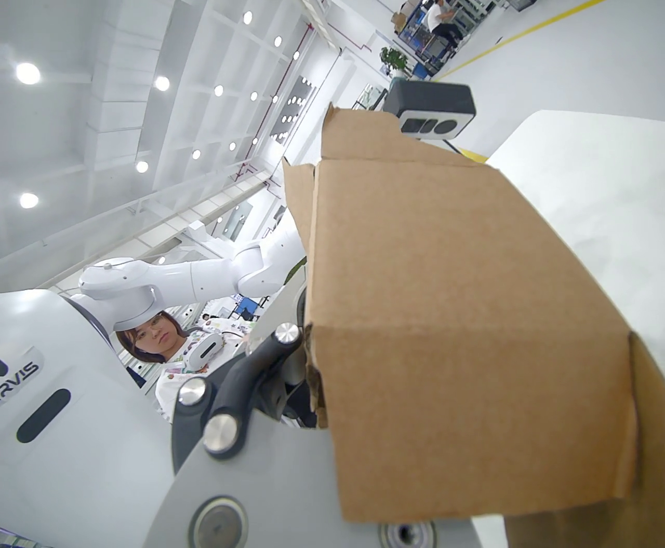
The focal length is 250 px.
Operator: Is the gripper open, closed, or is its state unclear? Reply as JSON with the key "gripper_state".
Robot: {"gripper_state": "unclear"}
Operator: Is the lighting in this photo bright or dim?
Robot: The lighting is bright, with many round ceiling lights shining overhead.
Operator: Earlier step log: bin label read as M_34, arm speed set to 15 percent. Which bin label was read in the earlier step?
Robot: The label was M_34.
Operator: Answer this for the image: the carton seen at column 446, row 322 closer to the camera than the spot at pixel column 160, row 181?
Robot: yes
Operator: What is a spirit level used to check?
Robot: A spirit level is used to check whether a surface is perfectly horizontal or vertical.
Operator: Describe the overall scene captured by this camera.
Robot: A tilted view shows a large, bright indoor workspace with a white robot arm and a brown cardboard box filling much of the foreground. A person with dark hair is visible behind the robot, and another person is in the far background near some equipment and a plant.
